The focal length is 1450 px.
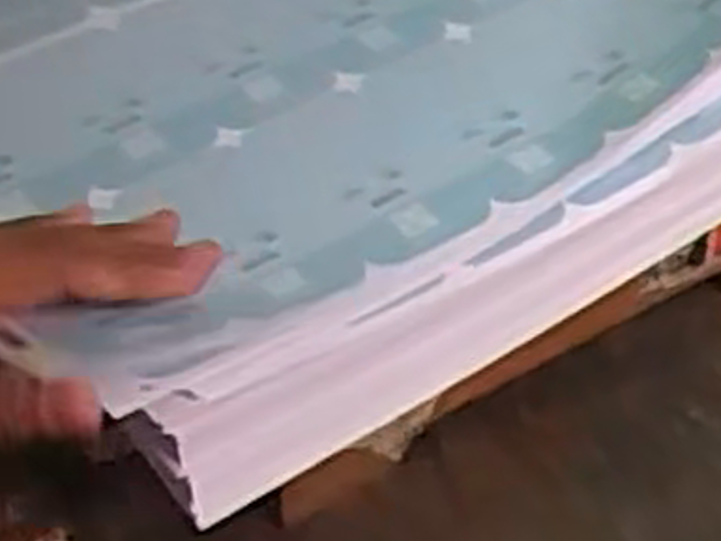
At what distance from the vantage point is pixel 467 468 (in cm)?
71.8

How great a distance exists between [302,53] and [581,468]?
0.264m

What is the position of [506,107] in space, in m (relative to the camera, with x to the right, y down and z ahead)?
(0.056, -0.063, 0.556)

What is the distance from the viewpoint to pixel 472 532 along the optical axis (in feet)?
2.273

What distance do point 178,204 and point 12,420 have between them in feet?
0.399

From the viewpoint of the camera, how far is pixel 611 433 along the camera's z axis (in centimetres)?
73.4

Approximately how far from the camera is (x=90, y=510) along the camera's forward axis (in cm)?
67.8

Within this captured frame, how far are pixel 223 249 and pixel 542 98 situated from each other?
14.2 centimetres

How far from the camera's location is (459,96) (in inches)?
22.05

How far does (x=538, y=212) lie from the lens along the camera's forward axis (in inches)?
20.92

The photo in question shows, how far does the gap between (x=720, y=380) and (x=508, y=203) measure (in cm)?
27.9

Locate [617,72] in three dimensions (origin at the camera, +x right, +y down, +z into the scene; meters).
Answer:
(0.100, -0.078, 0.564)

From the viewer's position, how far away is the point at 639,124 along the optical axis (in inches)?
21.04

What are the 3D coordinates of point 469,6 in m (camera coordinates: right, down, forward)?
(0.046, -0.111, 0.610)

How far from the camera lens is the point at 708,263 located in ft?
2.419

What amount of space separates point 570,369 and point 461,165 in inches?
9.89

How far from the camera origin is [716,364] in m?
0.758
